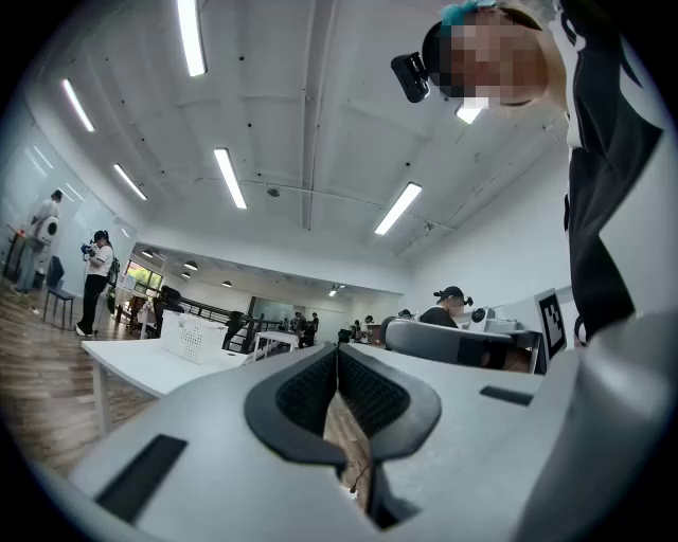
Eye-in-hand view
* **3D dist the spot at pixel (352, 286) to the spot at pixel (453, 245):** 8 feet
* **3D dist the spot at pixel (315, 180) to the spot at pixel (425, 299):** 11 feet
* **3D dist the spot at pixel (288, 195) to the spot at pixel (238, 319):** 9 feet
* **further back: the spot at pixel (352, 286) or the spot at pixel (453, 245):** the spot at pixel (352, 286)
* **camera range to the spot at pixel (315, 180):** 9 feet
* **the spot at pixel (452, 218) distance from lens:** 9 feet
